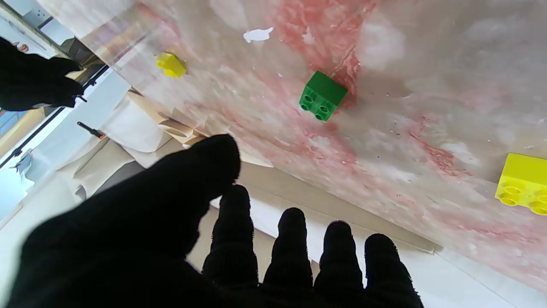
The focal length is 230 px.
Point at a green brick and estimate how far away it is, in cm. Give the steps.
Location: (322, 95)
Edge pixels: (305, 86), (337, 107)
Apparent size = sqrt((337 - 305)**2 + (107 - 86)**2) = 38 px
Actual size ~ 3.1 cm
Distance = focal length * actual size / apparent size = 230 * 3.1 / 38 = 18.8 cm
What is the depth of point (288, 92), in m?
0.244
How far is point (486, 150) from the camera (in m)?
0.163
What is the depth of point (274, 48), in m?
0.199
